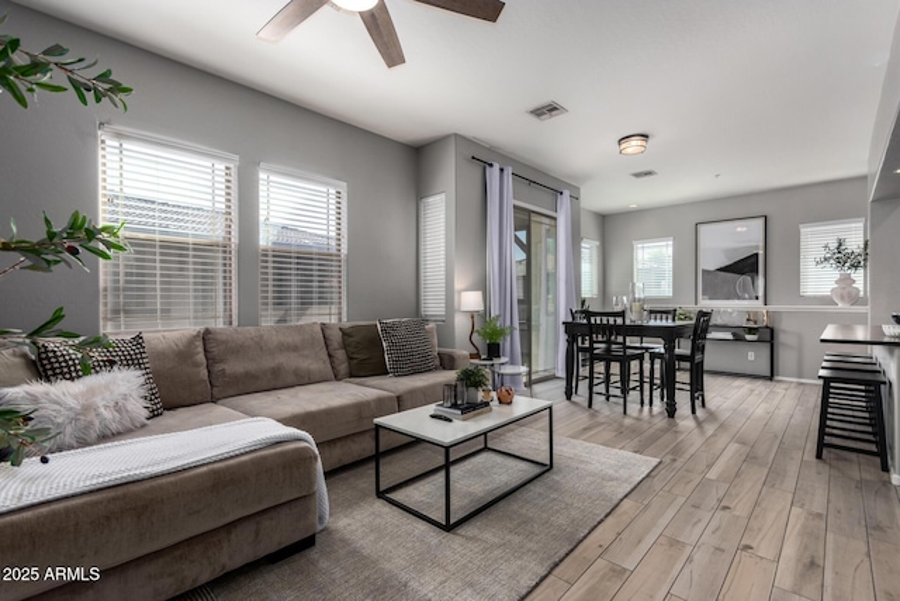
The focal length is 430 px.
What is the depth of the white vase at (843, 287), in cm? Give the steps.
Endpoints: (845, 272), (845, 306)
Physical size ≈ 33.5 cm
Size in pixels = 306 − 272 = 34 px
Depth = focal length × physical size / size in pixels = 430 × 33.5 / 34 = 423.7 cm
